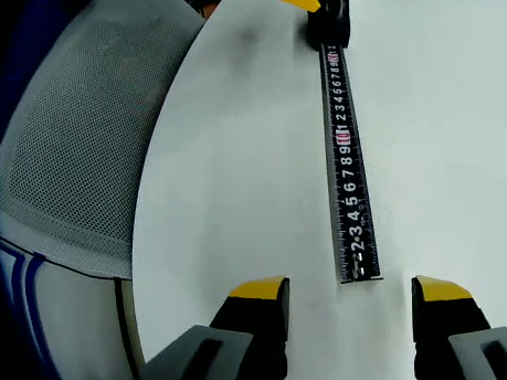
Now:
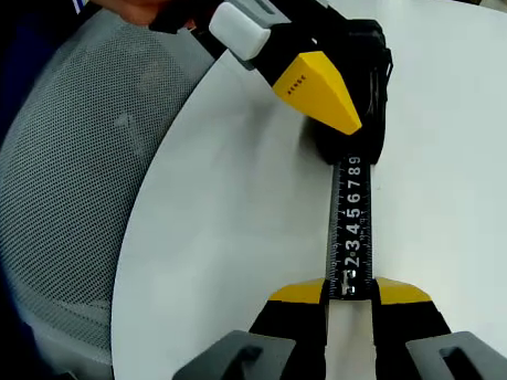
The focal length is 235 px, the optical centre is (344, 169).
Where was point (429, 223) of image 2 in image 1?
[387, 71]
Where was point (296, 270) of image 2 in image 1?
[304, 105]
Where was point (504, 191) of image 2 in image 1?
[438, 56]
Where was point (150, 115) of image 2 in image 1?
[160, 63]
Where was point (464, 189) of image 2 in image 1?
[408, 55]
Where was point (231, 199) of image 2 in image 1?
[248, 82]
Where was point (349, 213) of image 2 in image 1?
[334, 64]
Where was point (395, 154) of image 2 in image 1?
[359, 41]
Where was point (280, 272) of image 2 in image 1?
[292, 109]
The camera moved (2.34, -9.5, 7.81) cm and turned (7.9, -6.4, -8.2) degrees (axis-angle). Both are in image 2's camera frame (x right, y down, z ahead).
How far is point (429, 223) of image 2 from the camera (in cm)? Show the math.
Same point in image 1: (387, 71)
Lens distortion: too large to triangulate
Depth by eye ≈ 14.5 cm
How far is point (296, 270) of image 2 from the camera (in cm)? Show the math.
Same point in image 1: (304, 105)
Lens distortion: too large to triangulate
Depth by eye ≈ 13.5 cm
